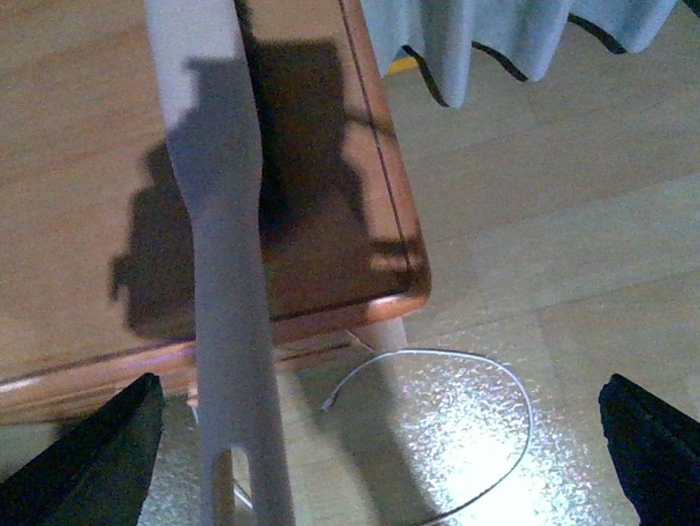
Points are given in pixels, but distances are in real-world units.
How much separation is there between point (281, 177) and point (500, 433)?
53.8 centimetres

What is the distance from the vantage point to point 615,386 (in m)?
0.10

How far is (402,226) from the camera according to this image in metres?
0.24

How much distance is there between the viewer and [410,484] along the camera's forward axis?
0.68 m

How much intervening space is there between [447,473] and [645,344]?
0.29 metres

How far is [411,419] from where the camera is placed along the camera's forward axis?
27.37 inches

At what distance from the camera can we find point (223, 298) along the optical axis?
16.7cm

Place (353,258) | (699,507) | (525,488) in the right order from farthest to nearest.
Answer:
(525,488) > (353,258) > (699,507)

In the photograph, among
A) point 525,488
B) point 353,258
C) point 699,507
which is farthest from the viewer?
point 525,488

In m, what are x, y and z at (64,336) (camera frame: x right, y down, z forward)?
(-0.136, 0.035, 0.250)

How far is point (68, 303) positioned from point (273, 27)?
0.560 ft

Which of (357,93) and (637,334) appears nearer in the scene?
(357,93)

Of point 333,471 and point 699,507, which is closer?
point 699,507

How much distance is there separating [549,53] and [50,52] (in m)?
0.64

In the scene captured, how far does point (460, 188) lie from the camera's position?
787mm

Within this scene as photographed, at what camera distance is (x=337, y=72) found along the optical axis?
26.4cm

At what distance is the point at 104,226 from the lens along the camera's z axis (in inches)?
10.24

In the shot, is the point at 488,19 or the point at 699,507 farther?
the point at 488,19

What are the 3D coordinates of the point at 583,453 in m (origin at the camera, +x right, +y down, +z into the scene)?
(0.282, 0.231, 0.653)

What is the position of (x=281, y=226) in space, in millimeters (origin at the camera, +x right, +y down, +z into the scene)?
(-32, -17, 250)

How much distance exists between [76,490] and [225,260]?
108mm

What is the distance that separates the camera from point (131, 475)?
8.5 cm

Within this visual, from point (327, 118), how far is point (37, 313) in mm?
170
